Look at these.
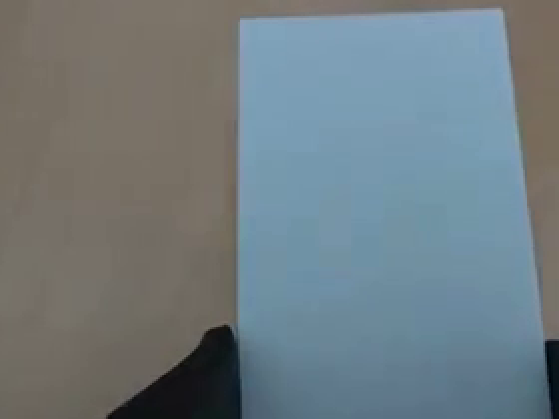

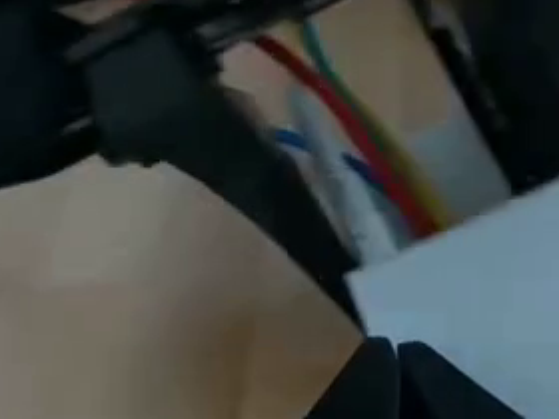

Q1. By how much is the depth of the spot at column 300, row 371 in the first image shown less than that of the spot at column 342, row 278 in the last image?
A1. 34 mm.

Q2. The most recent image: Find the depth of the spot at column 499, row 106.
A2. 156 mm.

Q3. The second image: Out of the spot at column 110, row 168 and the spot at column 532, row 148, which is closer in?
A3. The spot at column 532, row 148.

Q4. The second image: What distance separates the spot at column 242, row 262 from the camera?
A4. 190 mm.

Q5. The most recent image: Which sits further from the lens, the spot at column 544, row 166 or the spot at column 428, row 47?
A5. The spot at column 428, row 47.

